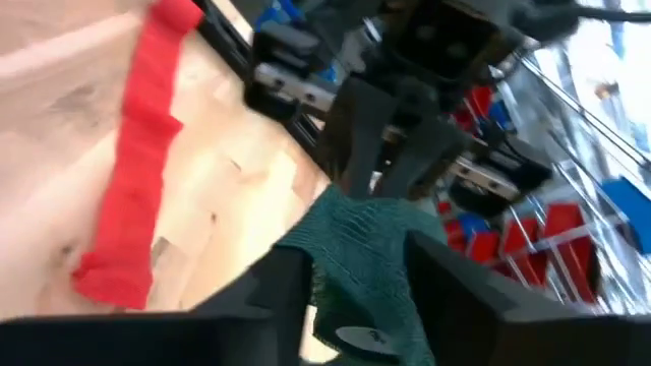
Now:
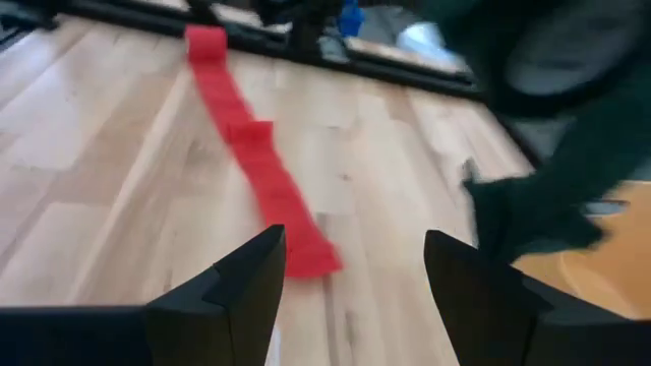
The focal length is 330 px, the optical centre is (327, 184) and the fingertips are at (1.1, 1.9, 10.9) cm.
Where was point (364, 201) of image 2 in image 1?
[214, 251]
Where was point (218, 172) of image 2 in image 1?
[88, 133]
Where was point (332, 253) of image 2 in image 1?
[144, 286]
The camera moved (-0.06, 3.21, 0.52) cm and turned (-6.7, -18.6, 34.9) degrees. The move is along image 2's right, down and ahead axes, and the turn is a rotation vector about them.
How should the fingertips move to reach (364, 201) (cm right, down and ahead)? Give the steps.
Match in image 1: (214, 251)
Lens distortion: small
Without the rotation = (214, 251) rotated by (6.7, 18.6, -34.9) degrees = (364, 230)
Shift in y = 230 − 201 = 29 px
Pixels from centre = 230 − 184 = 46 px
Depth = (focal length × move down − pixels from centre × move ahead) / shift = (330 × 3.21 − 46 × 0.52) / 29 = (1059.3 − 23.92) / 29 = 1035.38 / 29 = 35.7 cm
Right of the camera = (x − centre x) × depth / focal length = (364 − 327) × 35.7 / 330 = 4.0 cm
Down from the camera = (y − centre y) × depth / focal length = (201 − 184) × 35.7 / 330 = 1.8 cm
From the fingertips = (right, down, depth) − fingertips = (4.0, 1.8, 35.7) − (1.1, 1.9, 10.9) = (2.9, -0.1, 24.8) cm
Between the fingers? no
